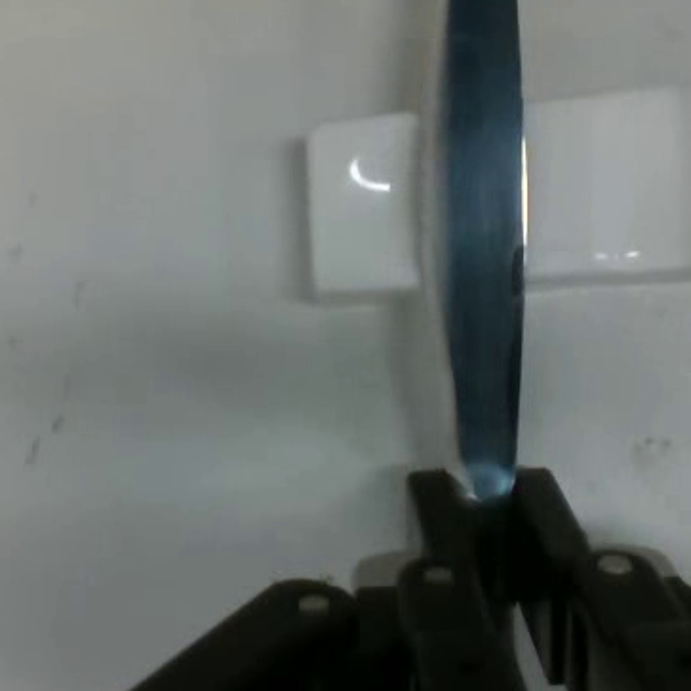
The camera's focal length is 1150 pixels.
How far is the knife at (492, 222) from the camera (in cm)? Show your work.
True span: about 1.3 cm
Edge pixels: (442, 222), (524, 222)
Span in the image = 524 - 442 = 82 px
Depth = focal length * true span / span in the image = 1150 * 1.3 / 82 = 18.2 cm
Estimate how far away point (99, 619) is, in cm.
22.6
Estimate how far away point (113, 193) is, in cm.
22.7
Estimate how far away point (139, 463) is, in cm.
22.5
